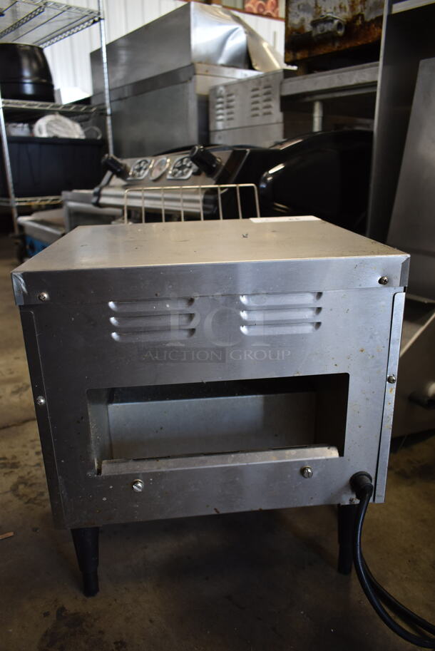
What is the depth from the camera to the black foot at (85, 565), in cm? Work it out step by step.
Opposite edges: (85, 527), (86, 596)
Real size across the view ≈ 8.0 cm
Size in the image = √((86 − 85)² + (596 − 527)²) = 69 px
Focal length ≈ 490 px
Distance from the camera = focal length × real size ÷ size in the image = 490 × 8.0 ÷ 69 = 56.8 cm
